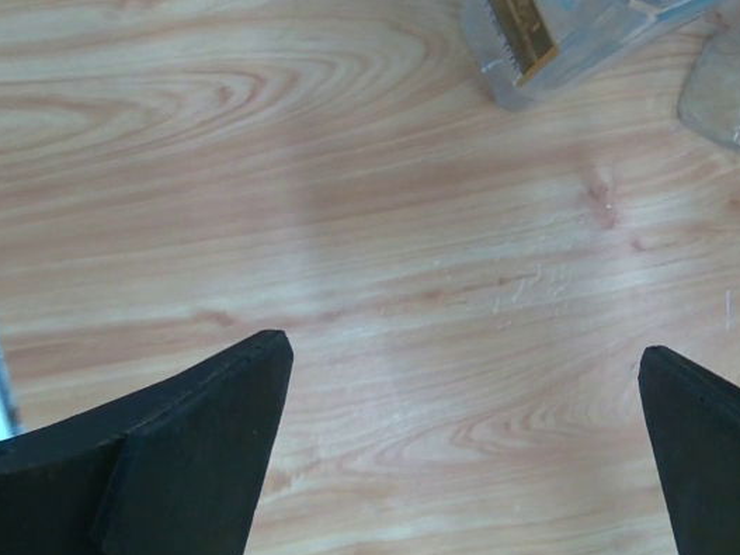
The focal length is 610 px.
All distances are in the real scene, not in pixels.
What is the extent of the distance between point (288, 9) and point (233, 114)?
59 millimetres

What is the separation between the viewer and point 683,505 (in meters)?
0.11

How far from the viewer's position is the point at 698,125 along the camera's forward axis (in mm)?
302

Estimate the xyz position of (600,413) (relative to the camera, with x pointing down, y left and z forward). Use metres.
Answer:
(0.077, -0.130, 0.327)

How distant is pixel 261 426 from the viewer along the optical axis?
13.8cm

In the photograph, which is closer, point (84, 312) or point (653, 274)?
point (653, 274)

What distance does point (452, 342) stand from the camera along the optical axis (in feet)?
1.07

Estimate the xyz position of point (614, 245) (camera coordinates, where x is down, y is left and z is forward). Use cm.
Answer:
(-1.8, -13.3, 31.4)

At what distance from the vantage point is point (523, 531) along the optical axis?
340 millimetres

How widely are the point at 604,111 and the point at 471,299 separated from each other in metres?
0.12

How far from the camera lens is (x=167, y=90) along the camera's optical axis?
0.32 m

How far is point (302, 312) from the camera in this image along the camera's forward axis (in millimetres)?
330

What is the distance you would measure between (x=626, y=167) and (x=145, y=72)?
25.0 centimetres

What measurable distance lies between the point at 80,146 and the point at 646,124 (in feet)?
0.95

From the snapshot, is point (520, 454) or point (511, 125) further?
point (520, 454)

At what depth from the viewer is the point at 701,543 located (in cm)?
10.1

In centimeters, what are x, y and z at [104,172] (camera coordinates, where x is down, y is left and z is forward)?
(-5.3, 13.1, 32.7)

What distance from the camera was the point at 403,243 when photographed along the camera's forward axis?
12.66 inches

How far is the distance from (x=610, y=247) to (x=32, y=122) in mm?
300
